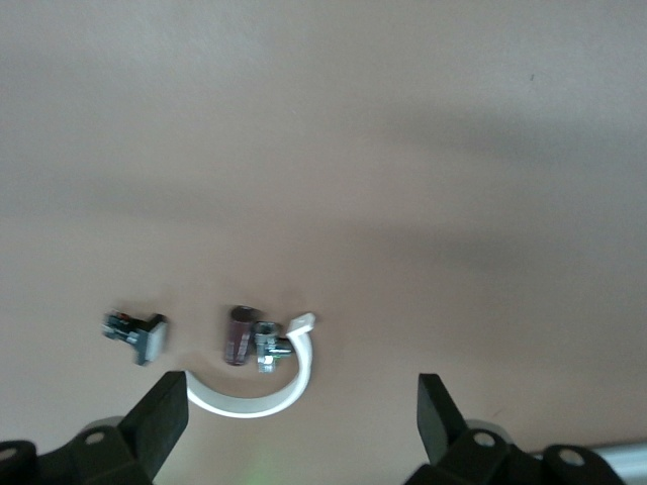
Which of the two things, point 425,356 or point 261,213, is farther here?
point 425,356

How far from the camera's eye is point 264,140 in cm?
35.4

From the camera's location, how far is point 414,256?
39.5cm

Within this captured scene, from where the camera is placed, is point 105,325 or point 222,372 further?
point 222,372

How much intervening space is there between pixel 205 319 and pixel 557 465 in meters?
0.391

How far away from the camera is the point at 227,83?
0.335 m

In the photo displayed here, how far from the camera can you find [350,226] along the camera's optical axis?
1.262ft

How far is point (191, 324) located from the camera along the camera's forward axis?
0.437m

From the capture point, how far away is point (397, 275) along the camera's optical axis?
1.327ft

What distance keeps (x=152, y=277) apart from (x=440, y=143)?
0.320m

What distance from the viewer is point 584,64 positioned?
1.051 feet

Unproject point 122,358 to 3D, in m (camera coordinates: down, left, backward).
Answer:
(0.132, 0.241, -0.460)

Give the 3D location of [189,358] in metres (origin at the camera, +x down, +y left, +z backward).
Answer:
(0.130, 0.161, -0.457)

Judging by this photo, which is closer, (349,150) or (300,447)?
(349,150)

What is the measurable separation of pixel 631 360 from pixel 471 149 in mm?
317

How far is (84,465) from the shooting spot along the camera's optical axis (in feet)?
0.308

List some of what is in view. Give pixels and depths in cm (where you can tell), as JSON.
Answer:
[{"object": "ring clamp", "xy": [254, 403]}, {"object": "dark cylinder", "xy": [238, 336], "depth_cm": 41.2}]

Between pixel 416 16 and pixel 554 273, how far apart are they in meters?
0.280
